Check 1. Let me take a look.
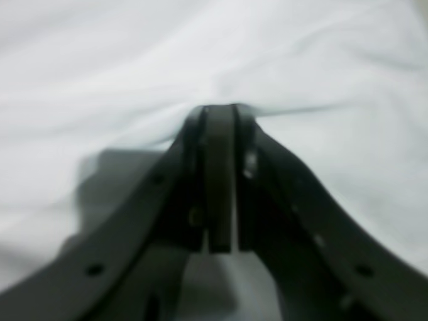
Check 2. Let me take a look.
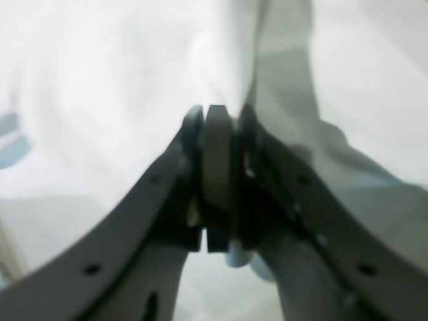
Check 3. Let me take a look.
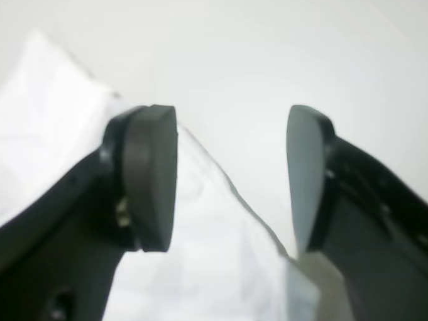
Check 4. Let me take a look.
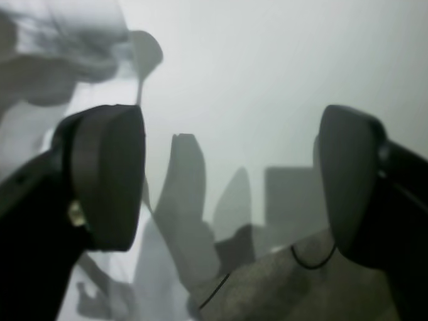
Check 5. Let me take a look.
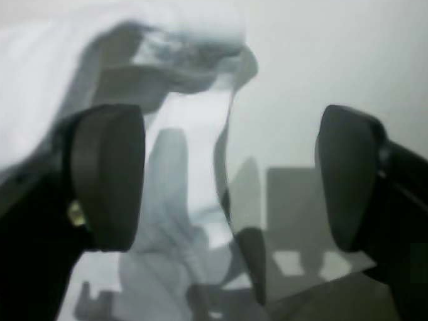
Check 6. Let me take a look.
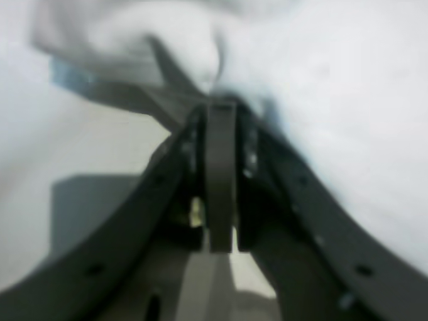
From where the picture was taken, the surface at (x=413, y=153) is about 0.141 m away.
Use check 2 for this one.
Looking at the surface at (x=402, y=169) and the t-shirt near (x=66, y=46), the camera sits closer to the surface at (x=402, y=169).
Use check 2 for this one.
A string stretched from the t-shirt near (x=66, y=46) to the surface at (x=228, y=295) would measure 0.179 m.
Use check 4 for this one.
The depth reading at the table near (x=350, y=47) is 0.161 m.
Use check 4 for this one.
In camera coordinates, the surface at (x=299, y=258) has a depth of 0.924 m.
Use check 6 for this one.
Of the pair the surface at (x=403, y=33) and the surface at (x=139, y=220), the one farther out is the surface at (x=403, y=33).
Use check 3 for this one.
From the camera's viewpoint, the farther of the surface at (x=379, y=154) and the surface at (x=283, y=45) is the surface at (x=283, y=45).
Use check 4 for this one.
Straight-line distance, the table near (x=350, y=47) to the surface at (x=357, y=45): 0.004 m.
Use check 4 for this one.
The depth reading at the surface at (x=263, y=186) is 0.172 m.
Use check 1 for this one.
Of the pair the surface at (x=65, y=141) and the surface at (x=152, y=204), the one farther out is the surface at (x=65, y=141).
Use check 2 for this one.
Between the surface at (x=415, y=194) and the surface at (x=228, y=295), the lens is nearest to the surface at (x=415, y=194).
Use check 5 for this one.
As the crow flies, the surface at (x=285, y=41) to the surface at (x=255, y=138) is 0.047 m.
